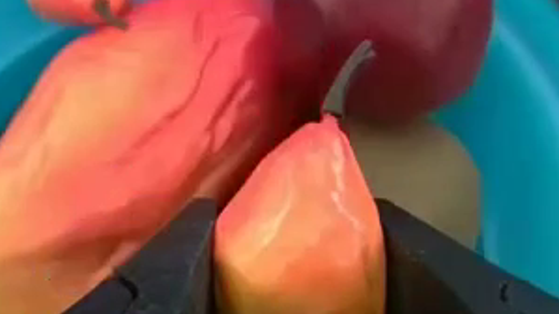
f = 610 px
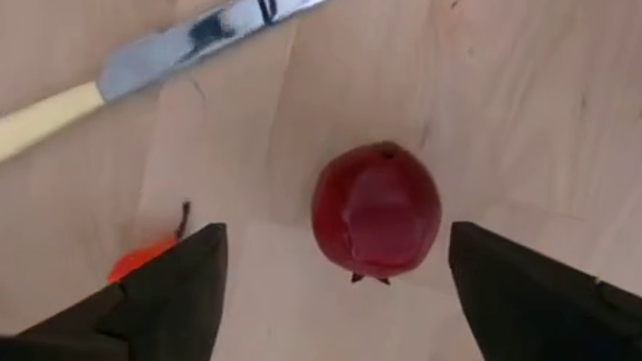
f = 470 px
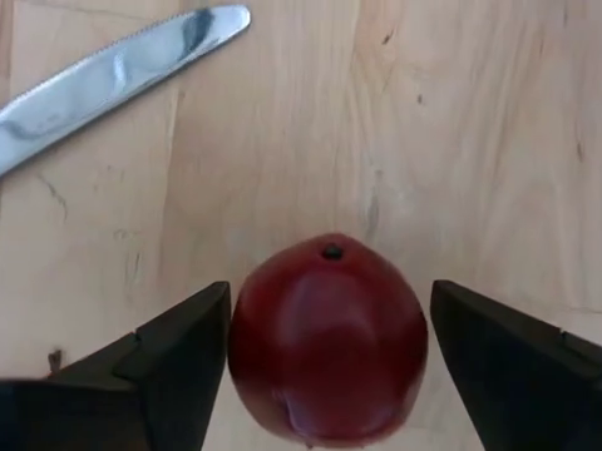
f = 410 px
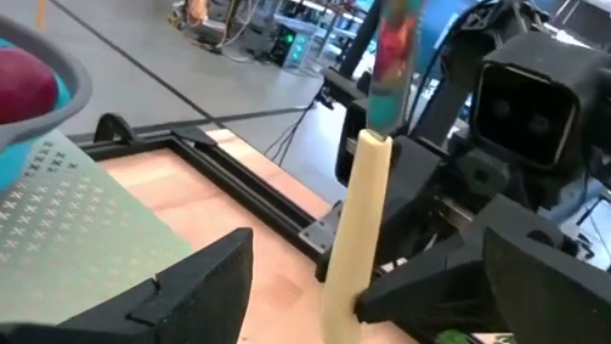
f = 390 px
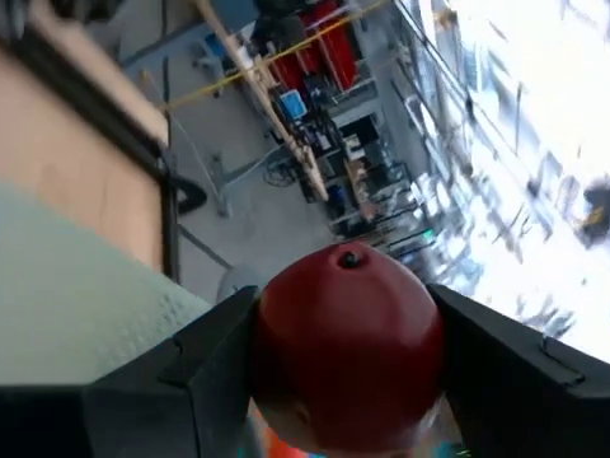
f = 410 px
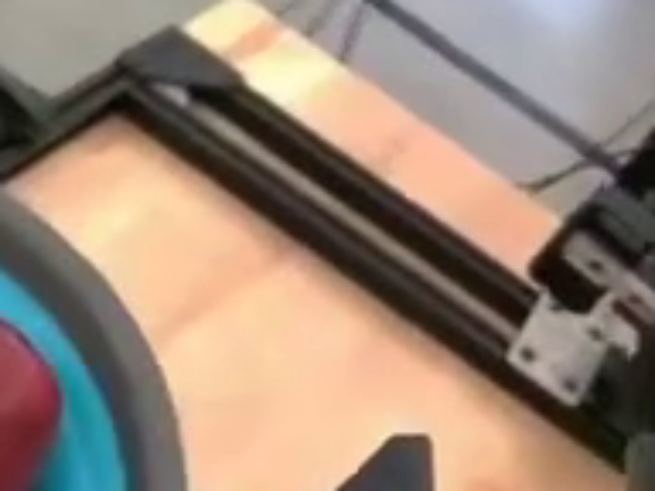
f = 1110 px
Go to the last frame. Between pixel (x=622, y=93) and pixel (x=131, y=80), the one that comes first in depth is pixel (x=131, y=80).
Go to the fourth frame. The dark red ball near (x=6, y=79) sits 245 mm from the camera.
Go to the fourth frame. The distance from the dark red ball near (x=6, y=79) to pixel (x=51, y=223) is 92 mm.
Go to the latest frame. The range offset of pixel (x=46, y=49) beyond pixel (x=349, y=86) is 1266 mm.
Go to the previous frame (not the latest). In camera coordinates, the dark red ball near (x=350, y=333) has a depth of 81 mm.
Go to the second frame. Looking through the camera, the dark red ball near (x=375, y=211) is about 157 mm away.
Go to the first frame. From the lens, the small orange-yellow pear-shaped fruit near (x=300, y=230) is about 91 mm away.
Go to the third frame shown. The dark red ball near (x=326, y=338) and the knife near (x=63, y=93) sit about 98 mm from each other.
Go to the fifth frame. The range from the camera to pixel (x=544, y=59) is 3356 mm.
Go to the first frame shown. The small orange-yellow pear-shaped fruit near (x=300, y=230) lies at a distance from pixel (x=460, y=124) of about 77 mm.
